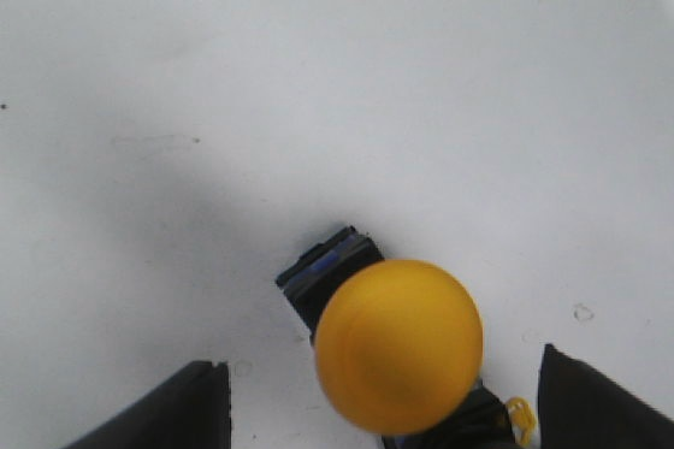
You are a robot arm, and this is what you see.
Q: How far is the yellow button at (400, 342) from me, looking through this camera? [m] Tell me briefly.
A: Measured from the camera, the yellow button at (400, 342) is 0.128 m away.
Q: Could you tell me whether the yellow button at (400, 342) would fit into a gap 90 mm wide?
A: Yes.
